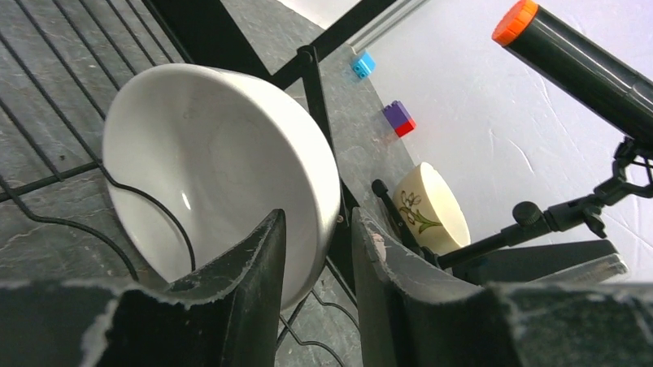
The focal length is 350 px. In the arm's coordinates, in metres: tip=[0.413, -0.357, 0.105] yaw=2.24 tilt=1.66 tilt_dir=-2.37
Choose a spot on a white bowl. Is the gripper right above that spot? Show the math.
White bowl: pixel (215, 143)
Where the gripper would land: (193, 291)
Gap right in the image: about -0.043 m (measured in the arm's xy plane; from this camera angle, the point appears right of the landing spot)
Gap up in the image: about 0.031 m
Image right, in the arm's axes = (cos(yaw), sin(yaw)) = (cos(2.24), sin(2.24)) = (-0.620, 0.784)
Image up, in the arm's axes = (-sin(yaw), cos(yaw)) = (-0.784, -0.620)
Move = gap right * image right + gap up * image up = -0.043 * (-0.620, 0.784) + 0.031 * (-0.784, -0.620) = (0.002, -0.053) m
Target = tip + move = (0.413, -0.357) + (0.002, -0.053) = (0.415, -0.410) m
Length of the move = sqrt(0.002^2 + (-0.053)^2) = 0.053 m
Lined up (within 0.02 m)? 0.053 >= 0.02, so no
